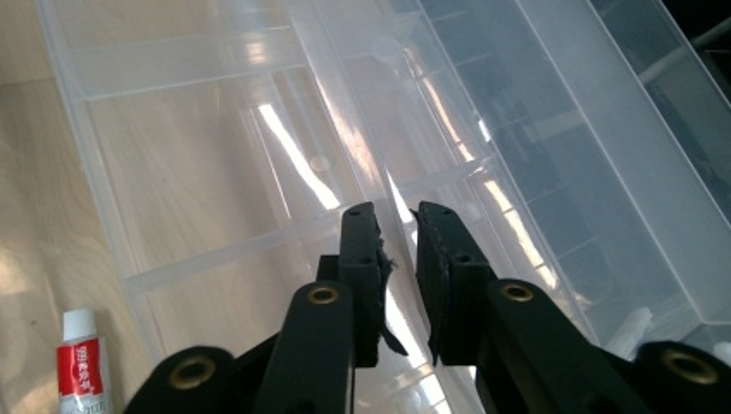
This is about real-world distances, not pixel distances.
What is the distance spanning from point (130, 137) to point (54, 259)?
0.307 ft

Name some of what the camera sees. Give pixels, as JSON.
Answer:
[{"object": "bin wall", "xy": [392, 207]}]

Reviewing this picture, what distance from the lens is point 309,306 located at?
6.8 centimetres

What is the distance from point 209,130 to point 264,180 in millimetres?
57

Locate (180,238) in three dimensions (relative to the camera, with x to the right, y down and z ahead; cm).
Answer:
(-12.6, 2.2, 25.6)

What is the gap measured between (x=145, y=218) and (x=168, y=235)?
0.062 ft

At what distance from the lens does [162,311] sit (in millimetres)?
240

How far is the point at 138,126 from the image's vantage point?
0.271 metres

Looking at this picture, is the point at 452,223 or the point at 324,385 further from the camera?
the point at 452,223

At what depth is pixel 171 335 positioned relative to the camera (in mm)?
236

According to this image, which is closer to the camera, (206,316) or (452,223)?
(452,223)

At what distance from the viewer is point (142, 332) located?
231 millimetres

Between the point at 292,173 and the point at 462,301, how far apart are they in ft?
0.772

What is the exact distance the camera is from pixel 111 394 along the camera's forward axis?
21.8 centimetres

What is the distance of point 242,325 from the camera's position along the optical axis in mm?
251

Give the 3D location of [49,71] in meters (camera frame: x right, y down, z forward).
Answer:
(-0.224, -0.096, 0.264)

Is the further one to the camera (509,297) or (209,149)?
(209,149)

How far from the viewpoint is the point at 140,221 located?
0.252 m
